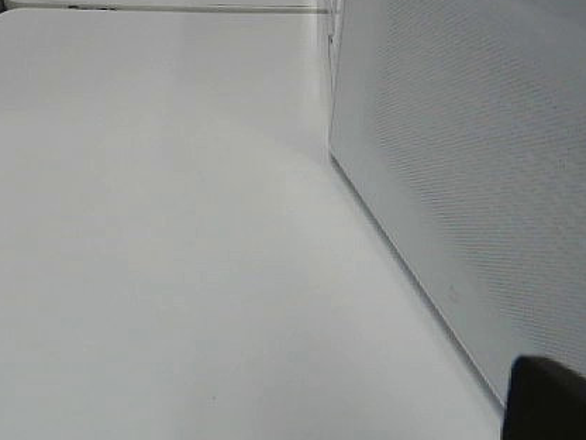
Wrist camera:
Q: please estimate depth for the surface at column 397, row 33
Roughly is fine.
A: Close to 40 cm.
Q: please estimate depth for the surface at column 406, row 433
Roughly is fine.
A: Close to 38 cm.
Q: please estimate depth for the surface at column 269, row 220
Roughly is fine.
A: Close to 48 cm.
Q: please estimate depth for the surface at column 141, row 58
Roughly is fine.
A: Close to 62 cm.
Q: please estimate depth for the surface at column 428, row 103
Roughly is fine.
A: Close to 38 cm.
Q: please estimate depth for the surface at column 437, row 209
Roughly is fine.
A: Close to 40 cm.
